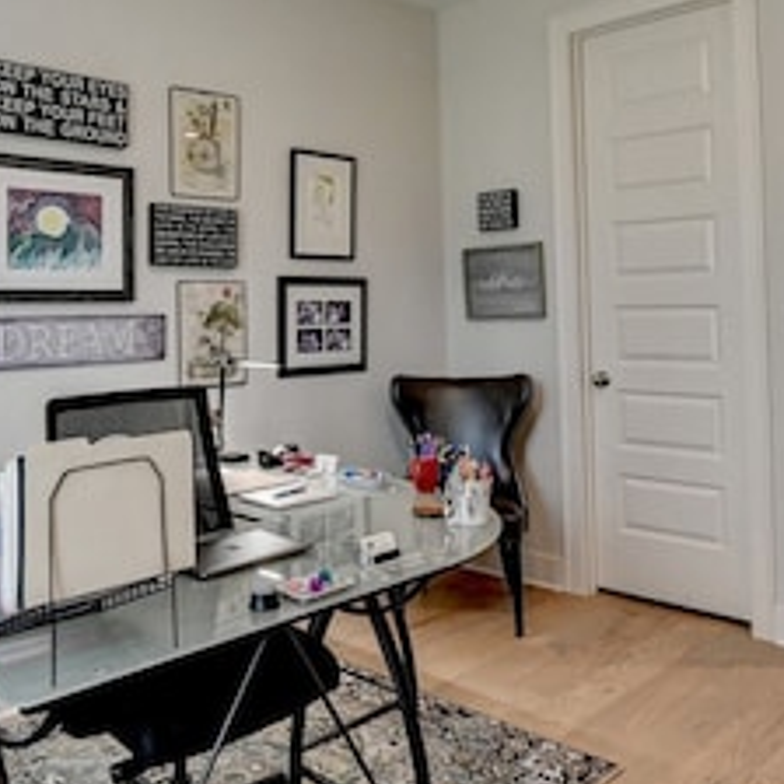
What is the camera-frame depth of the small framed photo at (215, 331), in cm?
322.3
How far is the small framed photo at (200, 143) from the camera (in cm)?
320.3
